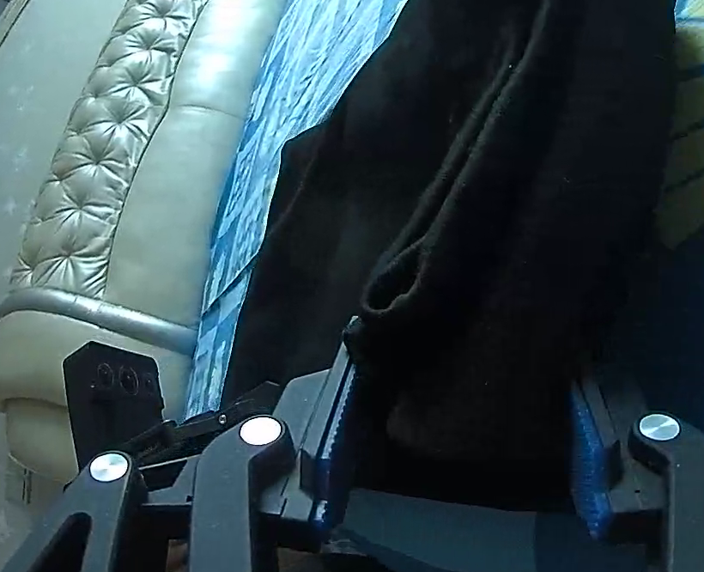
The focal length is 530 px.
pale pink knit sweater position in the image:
Not in frame.
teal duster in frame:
No.
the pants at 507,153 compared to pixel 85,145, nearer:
The pants at 507,153.
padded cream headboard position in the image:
130,136
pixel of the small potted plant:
No small potted plant in this image.
